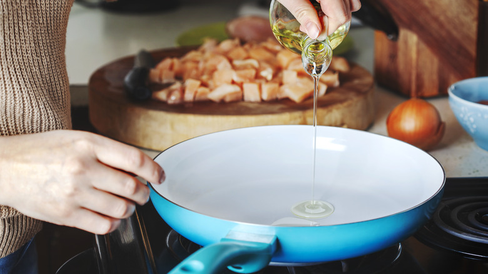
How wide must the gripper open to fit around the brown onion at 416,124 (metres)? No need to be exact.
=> 0.07m
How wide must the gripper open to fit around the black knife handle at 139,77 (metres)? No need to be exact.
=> 0.03m
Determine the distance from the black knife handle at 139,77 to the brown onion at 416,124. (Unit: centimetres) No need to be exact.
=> 38cm
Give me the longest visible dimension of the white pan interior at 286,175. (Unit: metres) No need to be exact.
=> 0.31m
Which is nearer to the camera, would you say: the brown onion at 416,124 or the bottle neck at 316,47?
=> The bottle neck
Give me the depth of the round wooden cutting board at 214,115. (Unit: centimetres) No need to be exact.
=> 99cm
